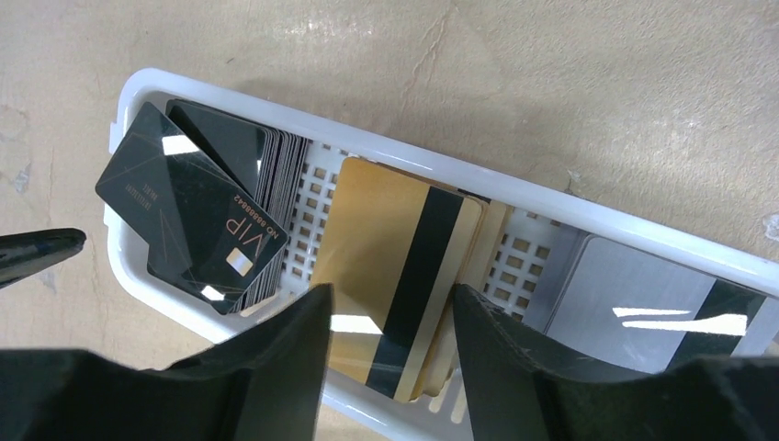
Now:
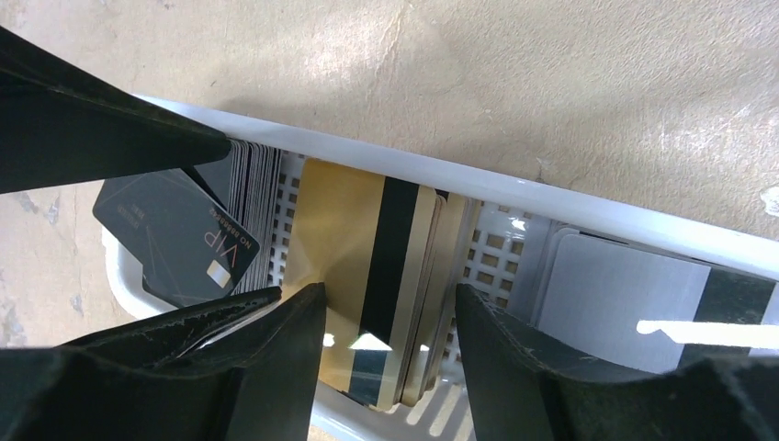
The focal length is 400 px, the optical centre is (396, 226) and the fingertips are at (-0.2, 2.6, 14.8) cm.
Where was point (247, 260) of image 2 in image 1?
[272, 250]
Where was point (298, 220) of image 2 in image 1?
[332, 214]
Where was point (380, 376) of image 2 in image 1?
[401, 368]
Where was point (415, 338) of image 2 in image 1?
[440, 333]
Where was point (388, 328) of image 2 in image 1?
[416, 321]
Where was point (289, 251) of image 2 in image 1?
[317, 243]
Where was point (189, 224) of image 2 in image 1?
[210, 210]
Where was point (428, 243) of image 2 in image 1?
[469, 245]
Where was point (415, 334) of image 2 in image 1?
[439, 329]
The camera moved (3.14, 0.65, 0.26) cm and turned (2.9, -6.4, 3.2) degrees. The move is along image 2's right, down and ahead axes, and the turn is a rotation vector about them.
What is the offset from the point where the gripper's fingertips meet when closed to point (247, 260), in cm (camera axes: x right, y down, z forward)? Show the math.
Match in image 1: (272, 250)
Lens distortion: small
Without the rotation = (272, 250) rotated by (-2.9, 6.4, -3.2) degrees = (321, 275)
Parallax in x = 321 - 247 = 74 px
Pixels from centre = 321 - 396 = -75 px
Depth = (focal length · move right - pixels from centre · move ahead) / parallax = (400 · 3.14 - (-75) · 0.26) / 74 = (1256 - (-19.5)) / 74 = 1275.5 / 74 = 17.2 cm
Right of the camera = (x - centre x) · depth / focal length = (247 - 396) · 17.2 / 400 = -6.4 cm
Down from the camera = (y - centre y) · depth / focal length = (260 - 226) · 17.2 / 400 = 1.5 cm
Offset = (right, down, depth) - fingertips = (-6.4, 1.5, 17.2) - (-0.2, 2.6, 14.8) = (-6.2, -1.1, 2.4) cm
If I closed now, would that point be between the fingertips? no
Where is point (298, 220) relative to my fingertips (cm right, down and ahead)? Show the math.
Match in image 1: (332, 214)
Lens distortion: small
Without the rotation = (332, 214) rotated by (-2.9, 6.4, -3.2) degrees = (377, 237)
Parallax in x = 377 - 298 = 79 px
Pixels from centre = 377 - 396 = -19 px
Depth = (focal length · move right - pixels from centre · move ahead) / parallax = (400 · 3.14 - (-19) · 0.26) / 79 = (1256 - (-4.94)) / 79 = 1260.94 / 79 = 16.0 cm
Right of the camera = (x - centre x) · depth / focal length = (298 - 396) · 16.0 / 400 = -3.9 cm
Down from the camera = (y - centre y) · depth / focal length = (220 - 226) · 16.0 / 400 = -0.2 cm
Offset = (right, down, depth) - fingertips = (-3.9, -0.2, 16.0) - (-0.2, 2.6, 14.8) = (-3.7, -2.8, 1.2) cm
If I closed now, would that point be between the fingertips? no
